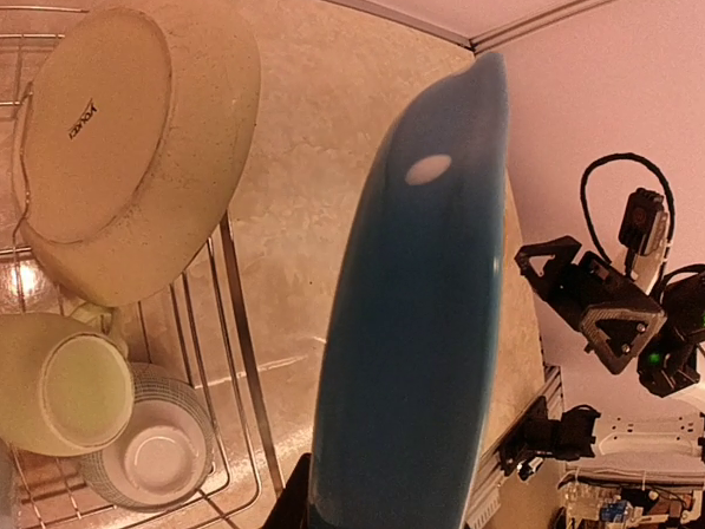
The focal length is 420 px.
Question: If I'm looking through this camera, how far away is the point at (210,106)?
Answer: 17.4 cm

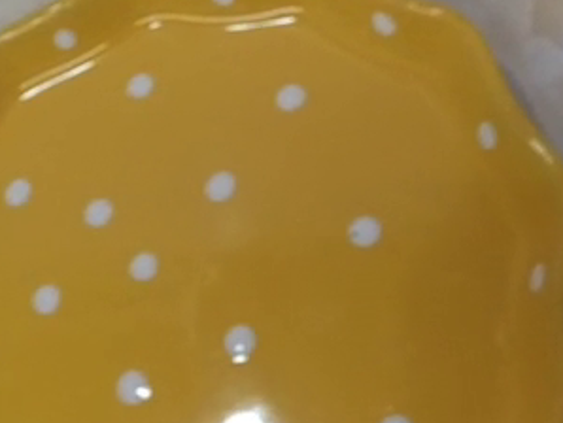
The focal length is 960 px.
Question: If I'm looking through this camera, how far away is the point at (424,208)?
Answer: 23.3 cm

